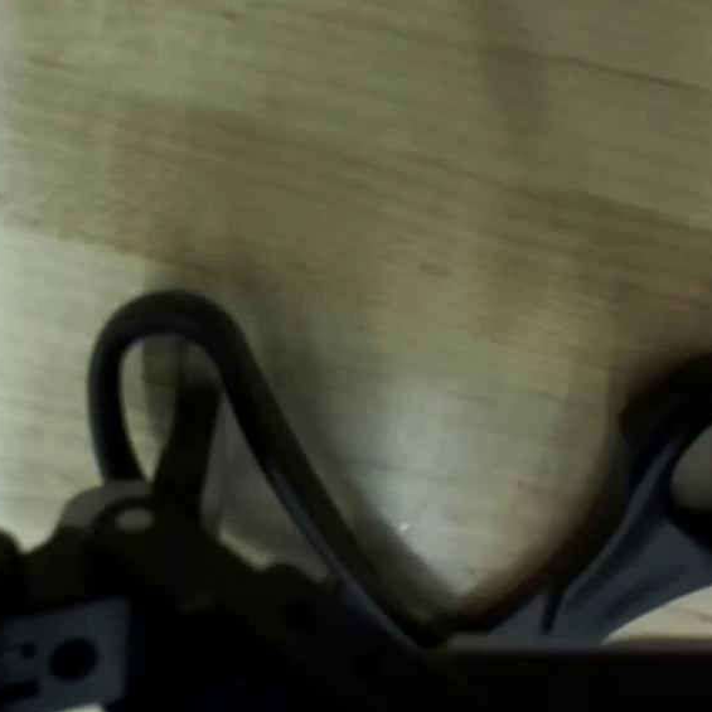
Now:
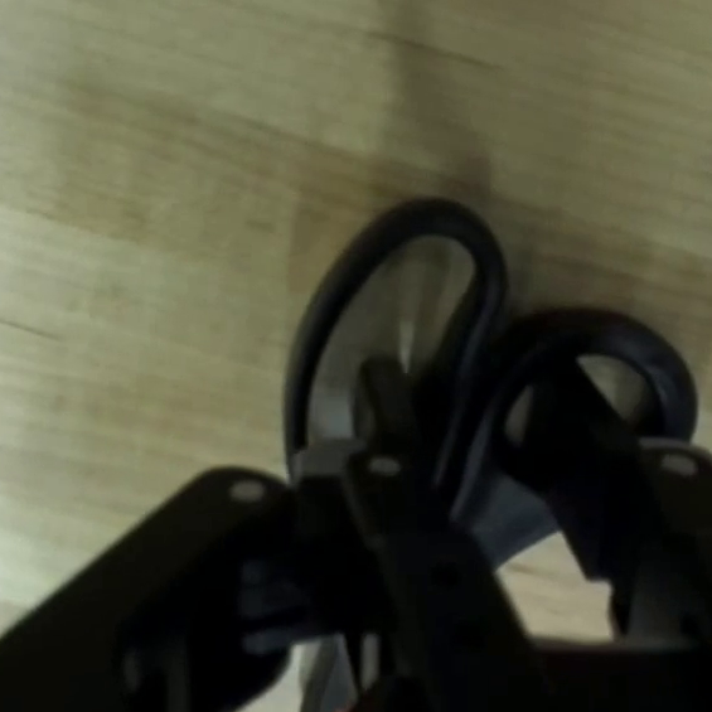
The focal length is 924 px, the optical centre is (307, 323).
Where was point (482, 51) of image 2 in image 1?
[679, 71]
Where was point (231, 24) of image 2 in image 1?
[402, 57]
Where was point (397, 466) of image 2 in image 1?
on the gripper
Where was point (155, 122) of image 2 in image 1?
[320, 166]
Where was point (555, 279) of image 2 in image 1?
out of view
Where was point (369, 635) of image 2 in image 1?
on the gripper
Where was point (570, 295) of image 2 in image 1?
out of view
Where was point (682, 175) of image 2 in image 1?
out of view
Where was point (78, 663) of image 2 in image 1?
on the gripper
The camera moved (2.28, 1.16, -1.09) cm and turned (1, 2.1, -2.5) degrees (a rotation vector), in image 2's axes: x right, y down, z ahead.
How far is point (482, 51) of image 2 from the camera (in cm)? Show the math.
In image 1: (679, 71)
Lens distortion: small
Corrected for the turn = (679, 71) rotated by (-1, -2.1, 2.5) degrees = (649, 107)
Disparity in x = 649 - 482 = 167 px
Pixels from centre = 649 - 307 = 342 px
Depth = (focal length * move right - pixels from centre * move ahead) / disparity = (924 * 2.28 - 342 * (-1.09)) / 167 = (2106.72 - (-372.78)) / 167 = 2479.5 / 167 = 14.8 cm
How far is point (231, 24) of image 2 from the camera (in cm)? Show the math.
In image 1: (402, 57)
Lens distortion: small
Corrected for the turn = (402, 57) rotated by (-1, -2.1, 2.5) degrees = (379, 79)
Disparity in x = 379 - 231 = 148 px
Pixels from centre = 379 - 307 = 72 px
Depth = (focal length * move right - pixels from centre * move ahead) / disparity = (924 * 2.28 - 72 * (-1.09)) / 148 = (2106.72 - (-78.48)) / 148 = 2185.2 / 148 = 14.8 cm
